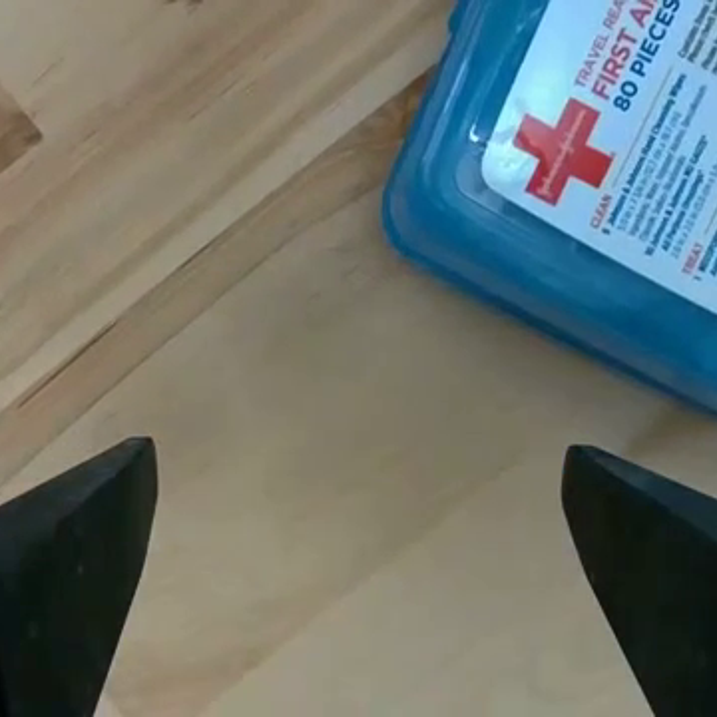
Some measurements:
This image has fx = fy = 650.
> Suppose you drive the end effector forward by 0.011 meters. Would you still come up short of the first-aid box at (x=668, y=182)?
Yes.
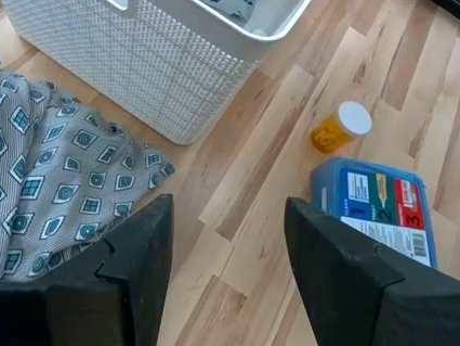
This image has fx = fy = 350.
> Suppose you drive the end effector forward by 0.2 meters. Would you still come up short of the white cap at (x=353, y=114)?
Yes.
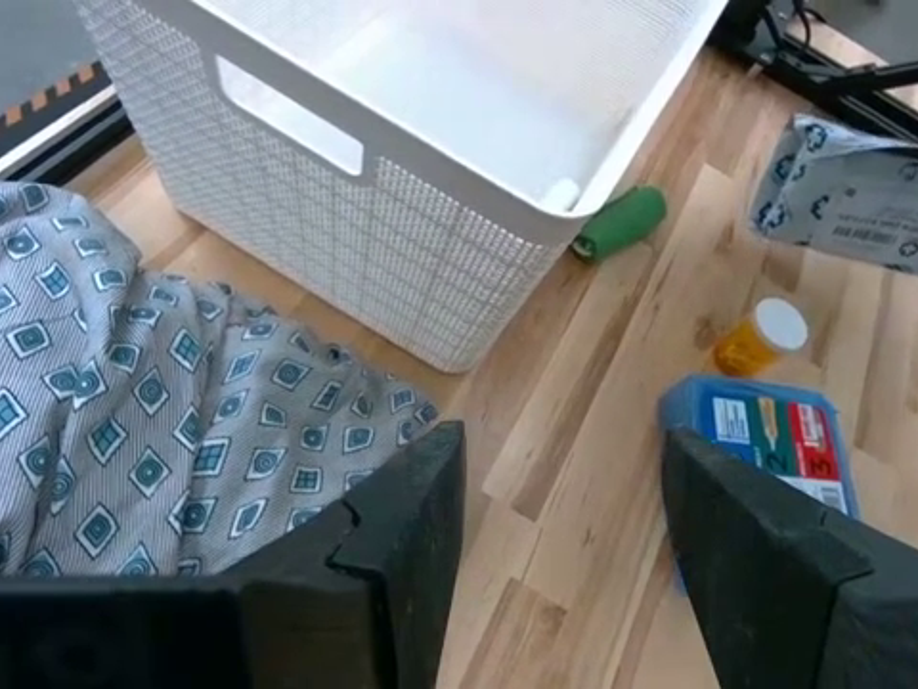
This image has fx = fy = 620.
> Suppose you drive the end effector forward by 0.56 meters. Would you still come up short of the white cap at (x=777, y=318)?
No.
